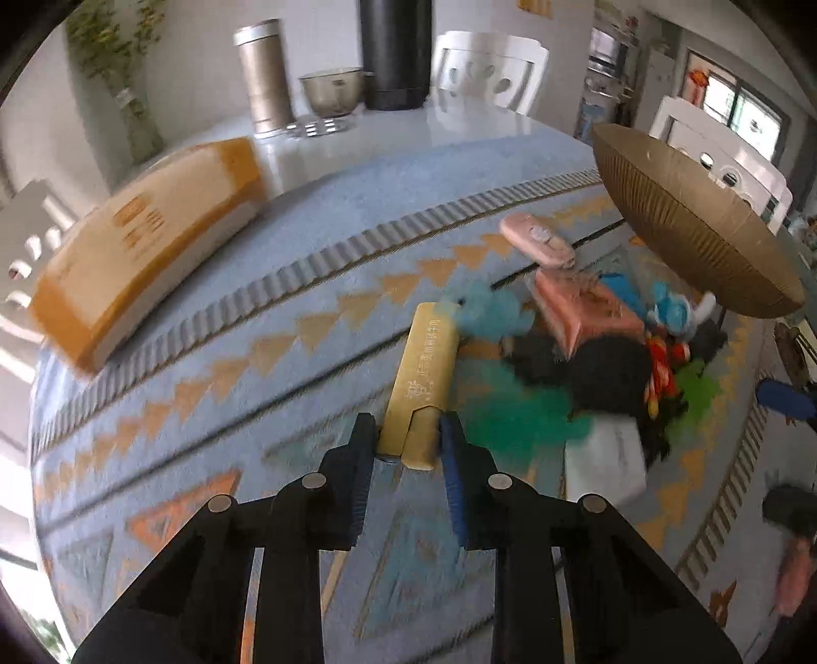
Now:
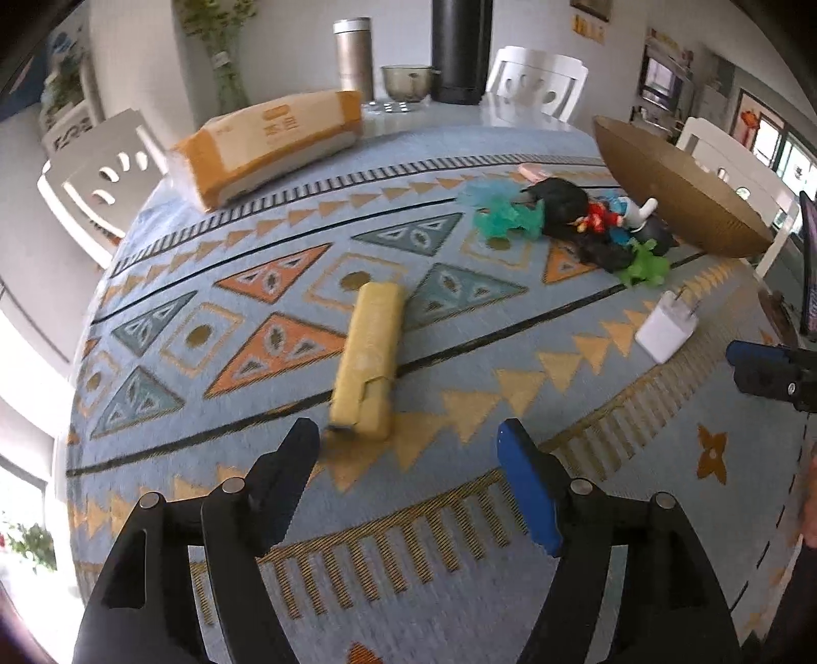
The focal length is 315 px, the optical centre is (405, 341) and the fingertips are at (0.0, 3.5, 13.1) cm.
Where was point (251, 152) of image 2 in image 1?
[113, 284]
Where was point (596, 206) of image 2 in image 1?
[655, 346]
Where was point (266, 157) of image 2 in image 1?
[133, 285]
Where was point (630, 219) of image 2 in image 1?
[689, 336]
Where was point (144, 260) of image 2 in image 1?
[52, 448]
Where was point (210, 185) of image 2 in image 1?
[79, 351]
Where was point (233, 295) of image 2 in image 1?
[150, 558]
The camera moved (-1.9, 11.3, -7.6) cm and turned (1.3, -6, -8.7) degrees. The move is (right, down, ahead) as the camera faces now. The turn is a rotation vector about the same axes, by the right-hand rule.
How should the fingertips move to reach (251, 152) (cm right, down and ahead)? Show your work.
Match in image 1: (113, 284)
Lens distortion: too large to triangulate
Estimated depth ≈ 22.1 cm
Right of the camera ≈ -13.8 cm
Down from the camera ≈ -17.0 cm
Offset = (right, down, depth) - fingertips = (-13.8, -17.0, 22.1) - (0.0, 3.5, 13.1) = (-13.8, -20.5, 9.0) cm
Would closing now pinch that exact spot? no
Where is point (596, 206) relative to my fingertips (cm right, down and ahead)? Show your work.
Match in image 1: (655, 346)
Lens distortion: too large to triangulate
Estimated depth ≈ 17.3 cm
Right of the camera ≈ 13.2 cm
Down from the camera ≈ -9.3 cm
Offset = (right, down, depth) - fingertips = (13.2, -9.3, 17.3) - (0.0, 3.5, 13.1) = (13.2, -12.8, 4.2) cm
Would closing now pinch that exact spot? no
